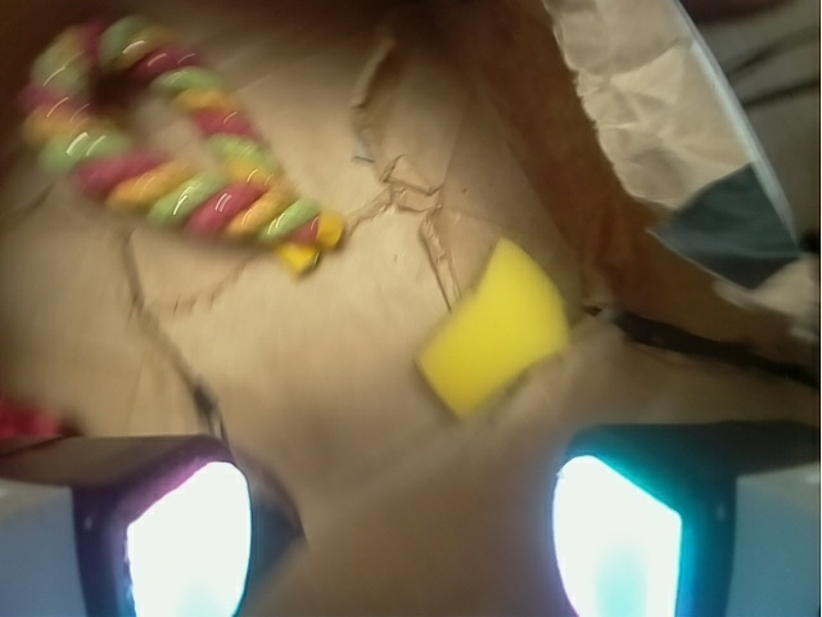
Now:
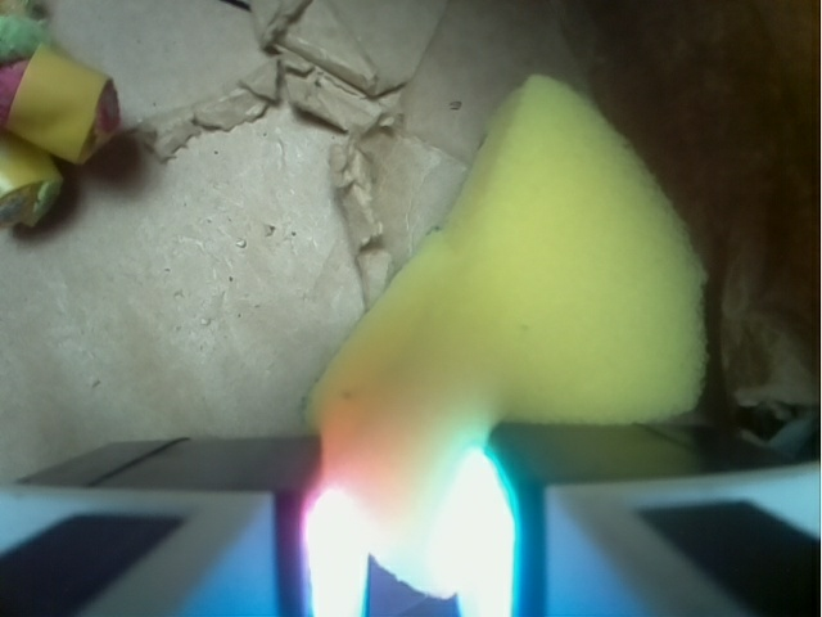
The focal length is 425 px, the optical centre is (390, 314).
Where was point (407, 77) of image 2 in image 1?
[442, 183]
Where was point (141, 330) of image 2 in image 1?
[353, 303]
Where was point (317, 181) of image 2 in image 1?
[411, 234]
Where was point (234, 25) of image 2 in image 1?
[367, 171]
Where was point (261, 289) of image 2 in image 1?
[395, 281]
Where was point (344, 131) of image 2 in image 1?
[420, 211]
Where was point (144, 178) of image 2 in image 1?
[344, 243]
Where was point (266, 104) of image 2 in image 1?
[386, 205]
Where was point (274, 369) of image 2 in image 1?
[404, 312]
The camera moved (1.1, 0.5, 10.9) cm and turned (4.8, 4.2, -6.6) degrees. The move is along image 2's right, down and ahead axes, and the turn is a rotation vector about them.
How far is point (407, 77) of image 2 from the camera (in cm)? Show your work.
Match in image 1: (442, 183)
Lens distortion: small
With the camera's turn undone = (442, 183) rotated by (-4.8, -4.2, 6.6) degrees = (422, 227)
Shift in y = 227 - 77 = 150 px
Pixels from centre = 227 - 314 = -87 px
Depth = (focal length · move down - pixels from centre · move ahead) / shift = (425 · 0.5 - (-87) · 10.9) / 150 = (212.5 - (-948.3)) / 150 = 1160.8 / 150 = 7.7 cm
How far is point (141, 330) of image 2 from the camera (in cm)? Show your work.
Match in image 1: (353, 303)
Lens distortion: small
With the camera's turn undone = (353, 303) rotated by (-4.8, -4.2, 6.6) degrees = (321, 333)
Shift in x = 321 - 141 = 180 px
Pixels from centre = 321 - 390 = -69 px
Depth = (focal length · move right - pixels from centre · move ahead) / shift = (425 · 1.1 - (-69) · 10.9) / 180 = (467.5 - (-752.1)) / 180 = 1219.6 / 180 = 6.8 cm
